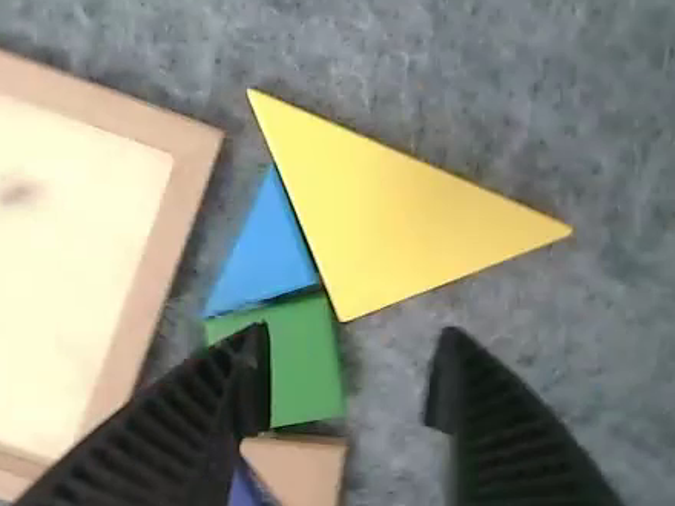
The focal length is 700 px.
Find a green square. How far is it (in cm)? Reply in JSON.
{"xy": [309, 393], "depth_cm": 19.5}
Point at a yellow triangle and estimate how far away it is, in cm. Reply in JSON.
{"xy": [393, 227], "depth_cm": 18.5}
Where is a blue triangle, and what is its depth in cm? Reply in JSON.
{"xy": [267, 266], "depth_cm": 18.6}
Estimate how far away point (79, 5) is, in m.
0.18
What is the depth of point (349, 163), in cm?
18.1
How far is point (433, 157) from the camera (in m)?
0.19
